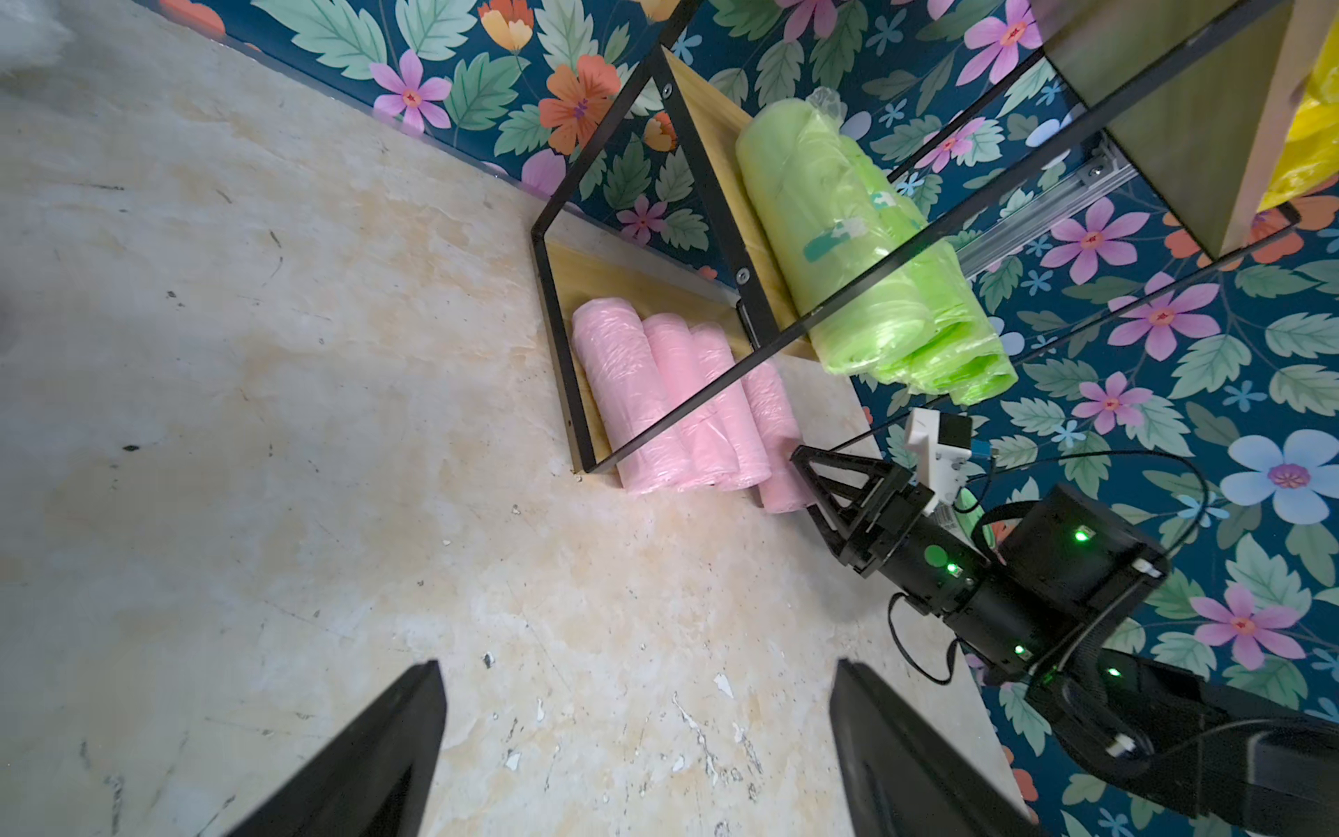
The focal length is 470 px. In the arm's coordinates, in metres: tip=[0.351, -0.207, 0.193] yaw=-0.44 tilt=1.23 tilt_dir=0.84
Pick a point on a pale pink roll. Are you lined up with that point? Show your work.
Pale pink roll: pixel (611, 347)
Spot straight below the gripper: (393, 752)
Offset right in the image: about 0.062 m
Offset up in the image: about 0.227 m
Image right, in the arm's axes = (cos(yaw), sin(yaw)) = (cos(-0.44), sin(-0.44)) = (0.905, -0.426)
Image up, in the arm's axes = (-sin(yaw), cos(yaw)) = (0.426, 0.905)
Move = offset right * image right + offset up * image up = 0.062 * (0.905, -0.426) + 0.227 * (0.426, 0.905) = (0.153, 0.179) m
Target = tip + move = (0.351, -0.207) + (0.153, 0.179) = (0.504, -0.028) m
Distance to move = sqrt(0.153^2 + 0.179^2) = 0.235 m
Lined up (within 0.02 m)? 0.235 >= 0.02, so no
